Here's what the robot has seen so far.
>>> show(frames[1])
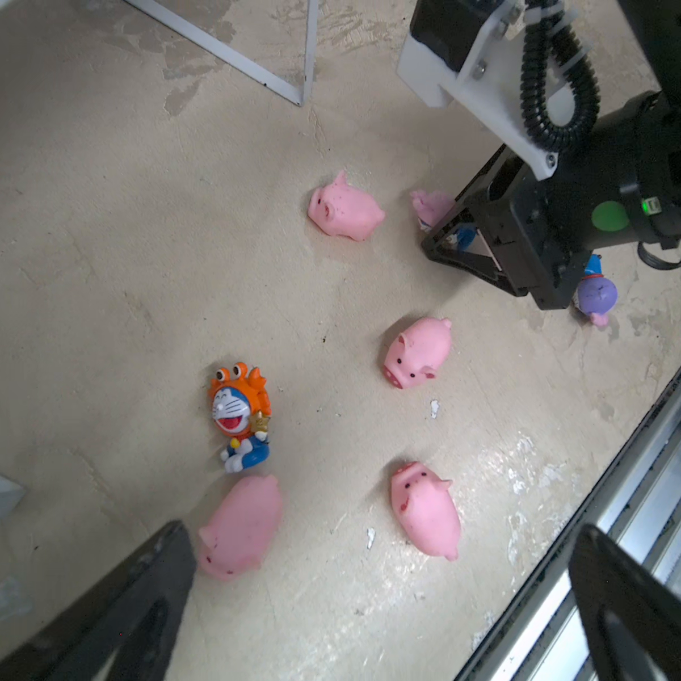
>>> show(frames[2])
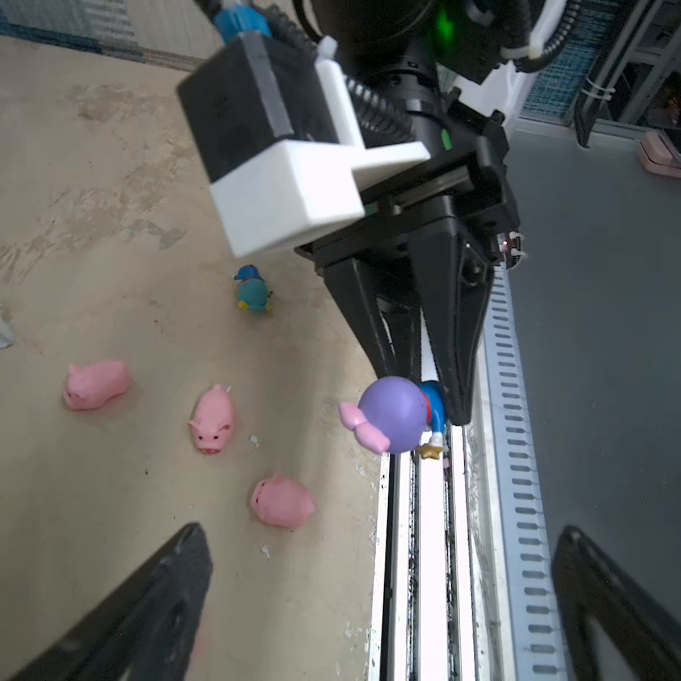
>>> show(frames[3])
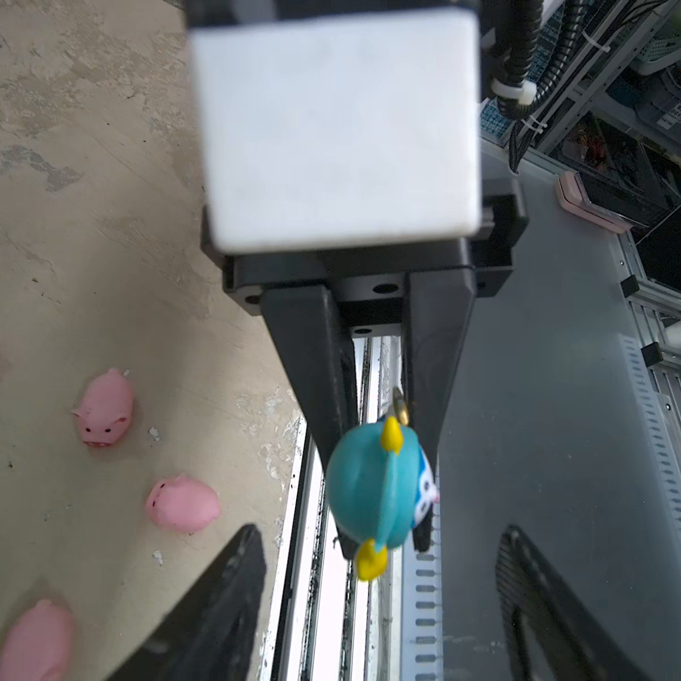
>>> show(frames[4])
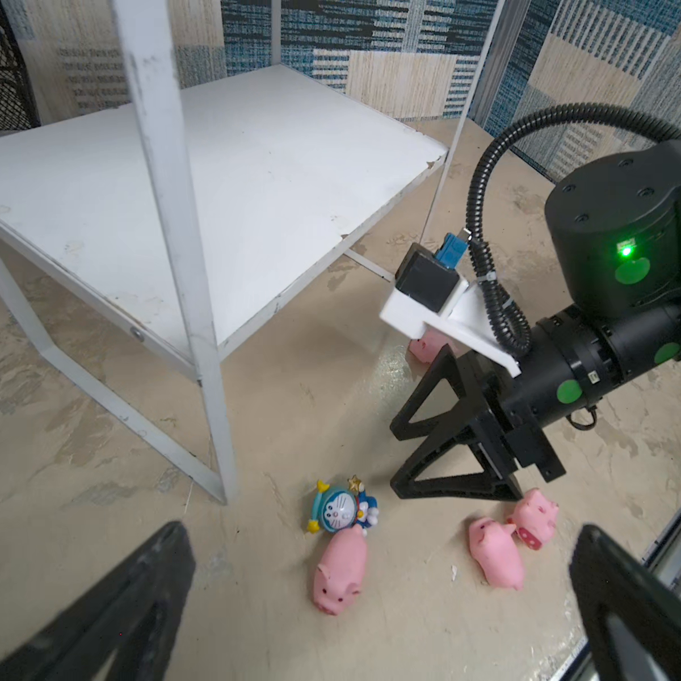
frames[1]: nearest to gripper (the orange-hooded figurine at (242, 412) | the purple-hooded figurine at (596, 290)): the orange-hooded figurine
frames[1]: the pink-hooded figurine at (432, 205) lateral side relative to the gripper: right
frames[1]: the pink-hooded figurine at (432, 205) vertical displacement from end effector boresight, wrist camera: up: 4 centimetres
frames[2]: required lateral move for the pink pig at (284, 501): left
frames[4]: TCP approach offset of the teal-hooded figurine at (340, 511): 13 centimetres
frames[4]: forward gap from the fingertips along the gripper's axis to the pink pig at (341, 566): 10 centimetres
